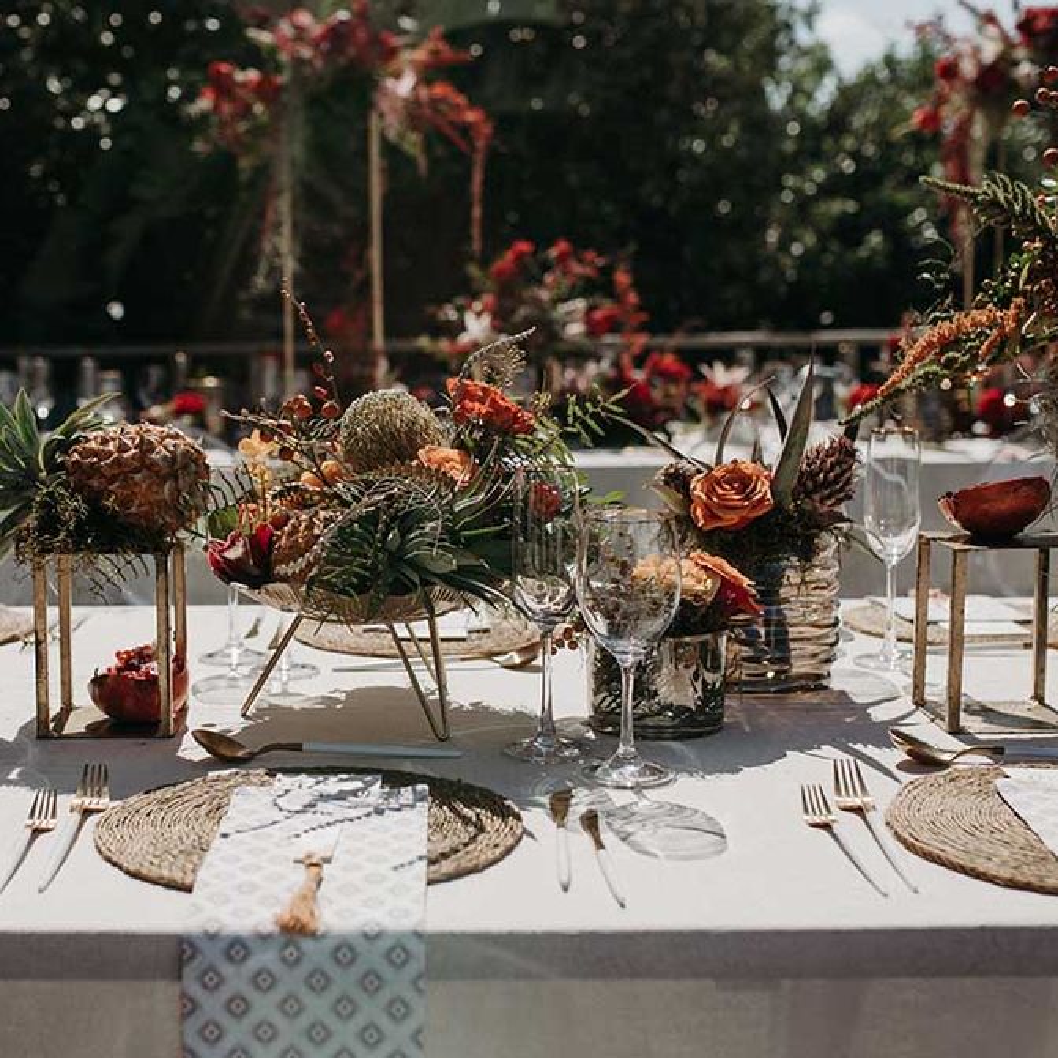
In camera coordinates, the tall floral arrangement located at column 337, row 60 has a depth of 4.6 m.
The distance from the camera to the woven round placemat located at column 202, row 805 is 1.9 m.
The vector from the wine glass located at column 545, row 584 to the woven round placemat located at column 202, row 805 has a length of 0.3 m.
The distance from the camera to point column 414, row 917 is 1.7 m.
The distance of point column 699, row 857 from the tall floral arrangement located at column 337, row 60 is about 3.1 m.
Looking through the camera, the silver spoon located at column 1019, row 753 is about 2.1 m away.
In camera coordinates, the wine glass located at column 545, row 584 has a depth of 2.0 m.
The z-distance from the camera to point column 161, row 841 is 1.8 m.
